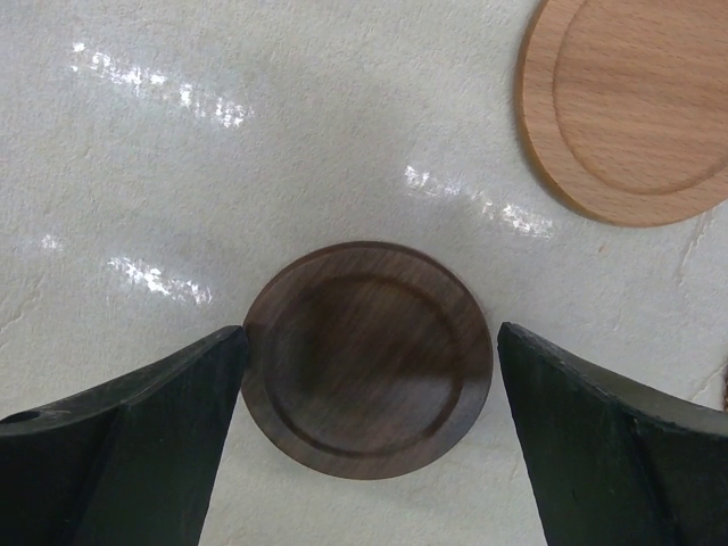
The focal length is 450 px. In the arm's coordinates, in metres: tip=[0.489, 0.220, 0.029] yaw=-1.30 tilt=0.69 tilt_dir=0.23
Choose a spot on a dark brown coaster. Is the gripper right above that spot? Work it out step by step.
Dark brown coaster: pixel (366, 358)
Spot straight below the gripper: (368, 330)
Error right in the picture ~ -0.001 m
Error up in the picture ~ -0.010 m
Picture right, in the arm's axes = (cos(yaw), sin(yaw)) = (cos(-1.30), sin(-1.30)) = (0.267, -0.964)
Picture up, in the arm's axes = (-sin(yaw), cos(yaw)) = (0.964, 0.267)
Move = error right * picture right + error up * picture up = -0.001 * (0.267, -0.964) + (-0.010) * (0.964, 0.267) = (-0.010, -0.002) m
New position = tip + move = (0.489, 0.220) + (-0.010, -0.002) = (0.479, 0.218) m
Distance to move = sqrt((-0.010)**2 + (-0.002)**2) = 0.010 m
Lined up (within 0.02 m)? 0.010 < 0.02, so yes
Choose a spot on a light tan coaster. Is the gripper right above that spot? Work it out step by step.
Light tan coaster: pixel (631, 108)
Spot straight below the gripper: (368, 330)
Error right in the picture ~ 0.083 m
Error up in the picture ~ 0.074 m
Picture right, in the arm's axes = (cos(yaw), sin(yaw)) = (cos(-1.30), sin(-1.30)) = (0.267, -0.964)
Picture up, in the arm's axes = (-sin(yaw), cos(yaw)) = (0.964, 0.267)
Move = error right * picture right + error up * picture up = 0.083 * (0.267, -0.964) + 0.074 * (0.964, 0.267) = (0.093, -0.060) m
New position = tip + move = (0.489, 0.220) + (0.093, -0.060) = (0.582, 0.160) m
Distance to move = sqrt(0.093**2 + (-0.060)**2) = 0.111 m
Lined up (within 0.02 m)? 0.111 >= 0.02, so no
